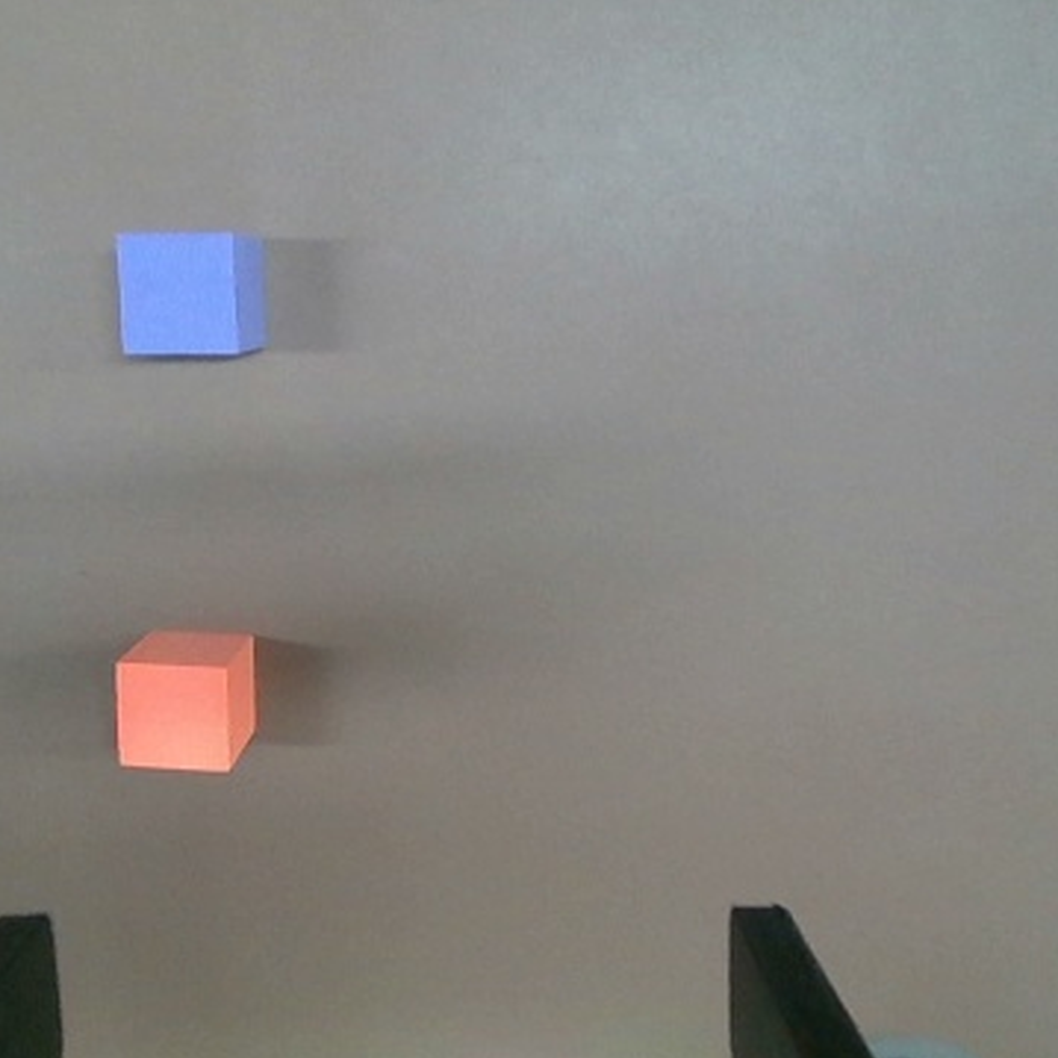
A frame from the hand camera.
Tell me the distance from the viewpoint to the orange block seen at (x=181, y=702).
622 mm
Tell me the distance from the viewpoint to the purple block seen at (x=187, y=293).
574 mm
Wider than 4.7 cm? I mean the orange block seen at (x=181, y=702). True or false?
true
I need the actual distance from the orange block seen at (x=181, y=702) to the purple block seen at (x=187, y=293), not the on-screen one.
220 mm
